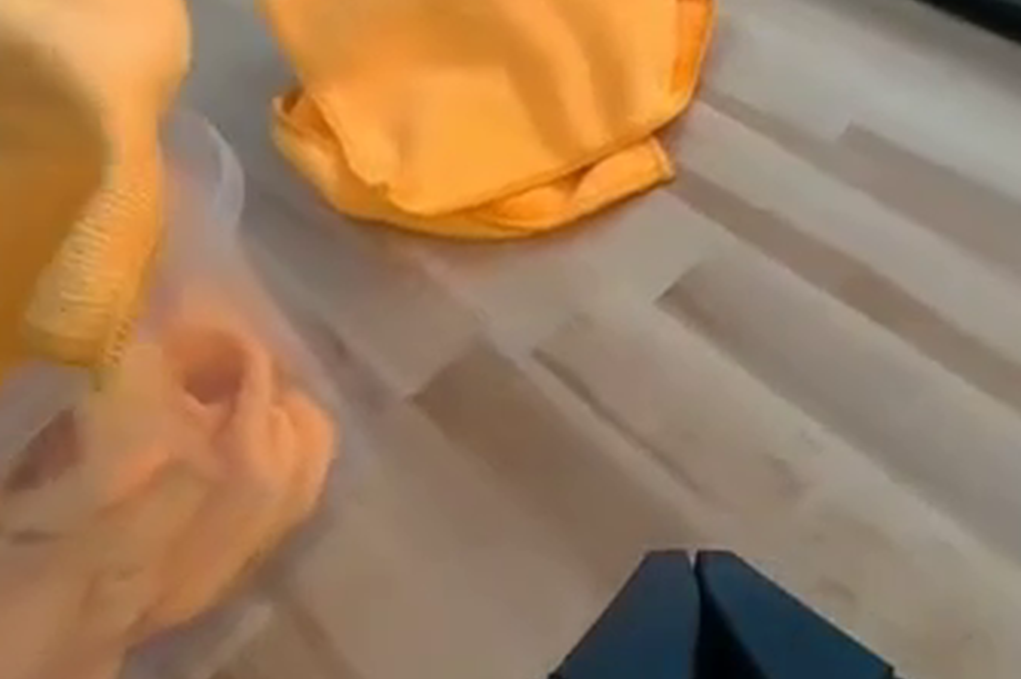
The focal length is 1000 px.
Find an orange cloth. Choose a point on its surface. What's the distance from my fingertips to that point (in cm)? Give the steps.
Where the fingertips would meet: pixel (703, 590), depth ≈ 10.9 cm
Orange cloth: pixel (490, 25), depth ≈ 42.1 cm
Forward = object depth - fingertip depth = 42.1 - 10.9 = 31.2 cm
Right of the fingertips ≈ -6.0 cm
Down from the fingertips ≈ -18.6 cm
Straight-line distance = √(forward² + right² + down²) = √(31.2² + (-6.0)² + (-18.6)²) = 36.8 cm
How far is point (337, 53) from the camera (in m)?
0.439
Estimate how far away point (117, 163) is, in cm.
23.9
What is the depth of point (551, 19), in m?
0.414
